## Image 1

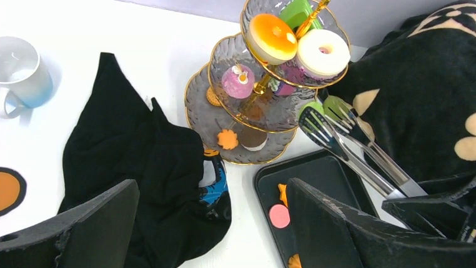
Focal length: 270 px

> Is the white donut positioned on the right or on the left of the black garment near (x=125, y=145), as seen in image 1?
right
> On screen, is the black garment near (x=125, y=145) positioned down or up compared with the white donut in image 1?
down
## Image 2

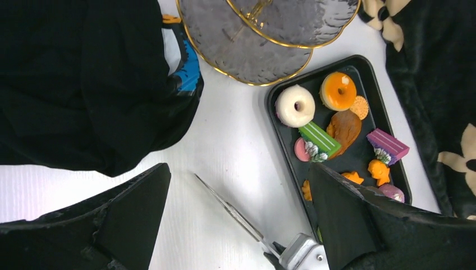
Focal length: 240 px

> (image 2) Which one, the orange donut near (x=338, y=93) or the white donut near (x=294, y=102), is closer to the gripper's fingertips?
white donut
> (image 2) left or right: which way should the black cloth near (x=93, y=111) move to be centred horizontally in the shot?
right
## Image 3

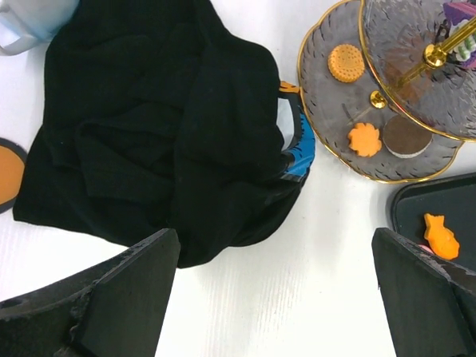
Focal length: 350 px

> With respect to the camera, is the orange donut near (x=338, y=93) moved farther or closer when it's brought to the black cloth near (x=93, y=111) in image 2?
closer
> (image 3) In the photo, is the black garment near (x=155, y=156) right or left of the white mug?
right
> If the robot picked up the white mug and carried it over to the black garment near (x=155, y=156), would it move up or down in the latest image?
down
